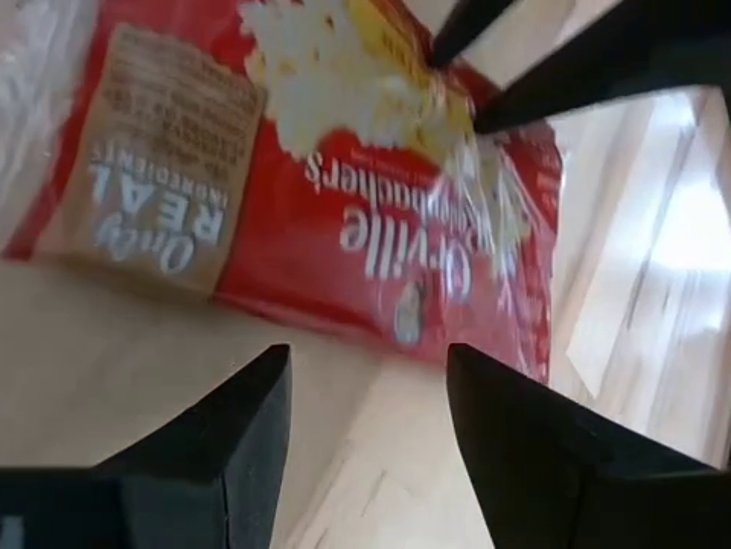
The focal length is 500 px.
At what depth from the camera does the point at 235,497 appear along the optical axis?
6.1cm

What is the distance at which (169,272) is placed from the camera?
9.6cm

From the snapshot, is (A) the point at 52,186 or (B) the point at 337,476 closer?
(A) the point at 52,186

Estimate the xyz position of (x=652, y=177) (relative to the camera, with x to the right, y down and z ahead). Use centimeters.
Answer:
(16.7, -5.6, 29.9)

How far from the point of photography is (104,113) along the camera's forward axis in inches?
3.45

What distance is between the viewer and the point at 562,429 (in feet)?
0.226

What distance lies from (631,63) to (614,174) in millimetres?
129

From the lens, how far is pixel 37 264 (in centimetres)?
8.0

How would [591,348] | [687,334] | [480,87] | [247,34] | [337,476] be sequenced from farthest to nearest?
1. [687,334]
2. [591,348]
3. [480,87]
4. [337,476]
5. [247,34]

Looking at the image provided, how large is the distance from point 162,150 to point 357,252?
5.5 centimetres

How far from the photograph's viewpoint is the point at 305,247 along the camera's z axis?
11.9 cm

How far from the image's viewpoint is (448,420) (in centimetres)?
16.3

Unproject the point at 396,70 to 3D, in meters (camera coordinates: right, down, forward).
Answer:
(0.009, -0.058, 0.142)

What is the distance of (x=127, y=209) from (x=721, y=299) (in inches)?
17.91

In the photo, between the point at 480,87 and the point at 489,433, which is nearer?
the point at 489,433

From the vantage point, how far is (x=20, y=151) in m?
0.078

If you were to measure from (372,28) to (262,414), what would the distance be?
109 mm
